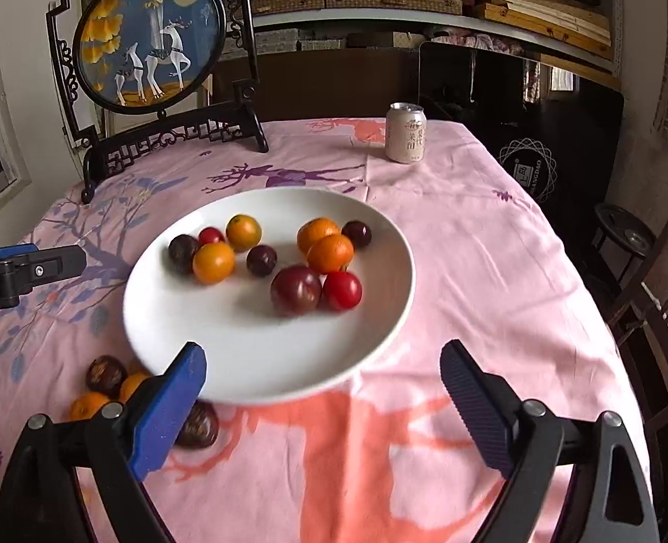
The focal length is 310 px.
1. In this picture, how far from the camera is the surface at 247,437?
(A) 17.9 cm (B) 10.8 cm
A
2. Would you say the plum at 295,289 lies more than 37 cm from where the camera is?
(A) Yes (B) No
B
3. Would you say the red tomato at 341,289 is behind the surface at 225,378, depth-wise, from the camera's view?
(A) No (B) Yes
B
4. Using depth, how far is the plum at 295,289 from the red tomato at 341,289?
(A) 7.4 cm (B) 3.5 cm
B
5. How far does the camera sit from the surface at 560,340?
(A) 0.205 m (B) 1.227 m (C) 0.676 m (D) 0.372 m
A
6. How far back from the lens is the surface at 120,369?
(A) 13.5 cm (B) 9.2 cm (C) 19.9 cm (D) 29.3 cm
C
